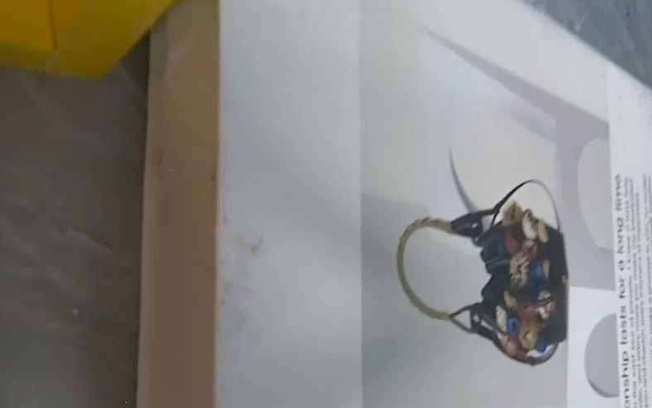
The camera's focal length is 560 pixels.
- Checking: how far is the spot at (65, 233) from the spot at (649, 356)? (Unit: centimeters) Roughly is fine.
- About 20 centimeters apart.
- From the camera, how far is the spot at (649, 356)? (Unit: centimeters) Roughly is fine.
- Roughly 20 centimeters.
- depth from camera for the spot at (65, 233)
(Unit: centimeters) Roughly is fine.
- 13 centimeters or so.
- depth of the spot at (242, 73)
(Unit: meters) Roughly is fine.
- The depth is 0.11 meters.
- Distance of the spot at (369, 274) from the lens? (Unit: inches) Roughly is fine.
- About 5 inches.
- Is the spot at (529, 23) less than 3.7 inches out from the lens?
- no
